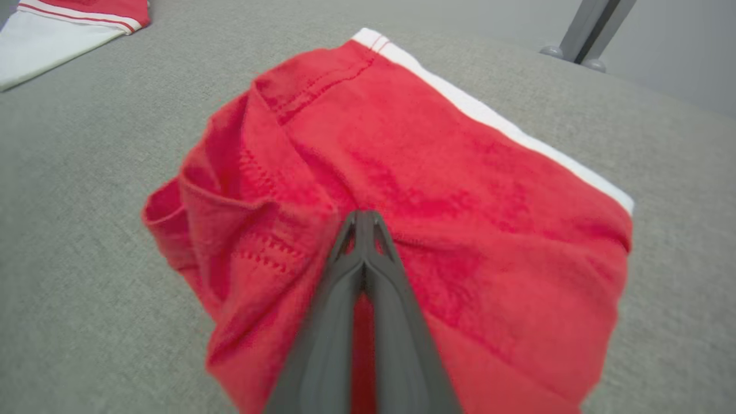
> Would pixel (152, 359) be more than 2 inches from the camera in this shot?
Yes
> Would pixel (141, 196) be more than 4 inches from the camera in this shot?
Yes
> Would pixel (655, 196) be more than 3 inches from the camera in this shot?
Yes
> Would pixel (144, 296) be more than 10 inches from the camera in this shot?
No
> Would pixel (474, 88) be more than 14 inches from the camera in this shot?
No
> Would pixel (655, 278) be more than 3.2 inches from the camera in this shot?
Yes
